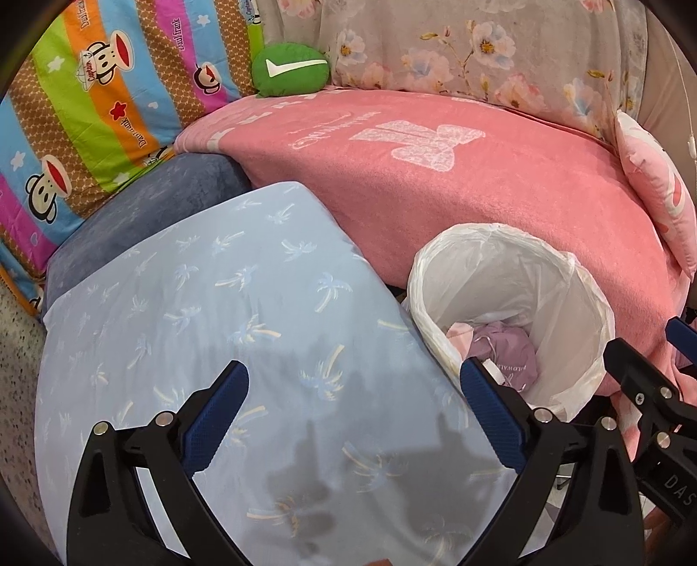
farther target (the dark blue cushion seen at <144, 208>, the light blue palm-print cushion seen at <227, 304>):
The dark blue cushion
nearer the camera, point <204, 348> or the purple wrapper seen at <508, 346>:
Point <204, 348>
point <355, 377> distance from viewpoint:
22.1 centimetres
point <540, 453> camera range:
4.8 centimetres
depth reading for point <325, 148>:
44.7 centimetres
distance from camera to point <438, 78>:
72.3 centimetres
